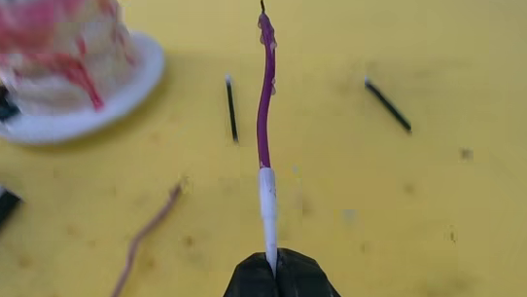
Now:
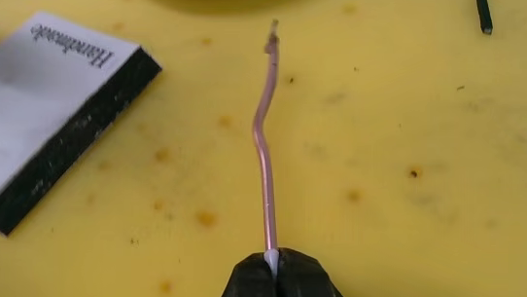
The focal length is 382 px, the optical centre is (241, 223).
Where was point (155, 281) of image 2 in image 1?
out of view
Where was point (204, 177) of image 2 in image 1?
[53, 272]
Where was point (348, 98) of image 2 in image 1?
[151, 199]
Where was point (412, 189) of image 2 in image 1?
[190, 253]
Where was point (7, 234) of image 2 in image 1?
out of view
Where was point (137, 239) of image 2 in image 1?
out of view
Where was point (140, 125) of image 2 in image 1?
[6, 242]
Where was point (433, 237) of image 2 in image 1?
[202, 282]
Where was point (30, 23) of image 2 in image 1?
out of view
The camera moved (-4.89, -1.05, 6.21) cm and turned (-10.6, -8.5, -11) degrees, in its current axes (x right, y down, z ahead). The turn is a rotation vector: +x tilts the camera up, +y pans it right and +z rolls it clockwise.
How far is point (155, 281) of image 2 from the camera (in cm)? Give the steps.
Match in image 1: out of view, so can't triangulate
Depth ≈ 11.4 cm
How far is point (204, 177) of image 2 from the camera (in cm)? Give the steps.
Match in image 1: (53, 272)
Lens distortion: small
Without the rotation = (53, 272) rotated by (10.6, 8.5, 11) degrees = (120, 171)
Disparity in x = 120 - 204 = -84 px
Pixels from centre = 120 - 241 = -121 px
Depth = (focal length · move right - pixels from centre · move ahead) / disparity = (382 · (-4.89) - (-121) · 6.21) / (-84) = (-1867.98 - (-751.41)) / (-84) = -1116.57 / (-84) = 13.3 cm
